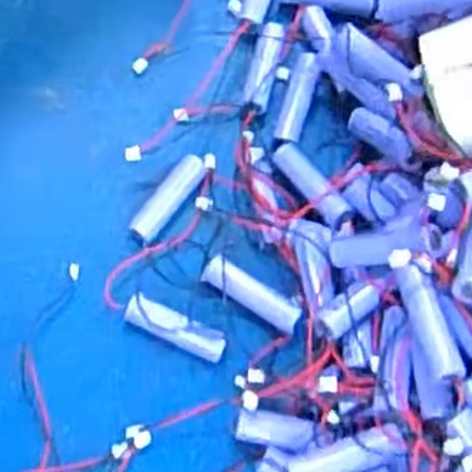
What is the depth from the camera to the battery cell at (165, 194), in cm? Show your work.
Edges: (204, 157), (134, 240)
Real span parallel to the image plane ≈ 5.4 cm
Span in pixels = √((204 − 134)² + (240 − 157)²) = 109 px
Focal length ≈ 900 px
Depth = focal length × real span / span in pixels = 900 × 5.4 / 109 = 44.6 cm
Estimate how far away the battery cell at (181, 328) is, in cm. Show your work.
Edges: (126, 306), (224, 353)
Real span parallel to the image plane ≈ 5.2 cm
Span in pixels = √((224 − 126)² + (353 − 306)²) = 109 px
Depth = focal length × real span / span in pixels = 900 × 5.2 / 109 = 42.9 cm
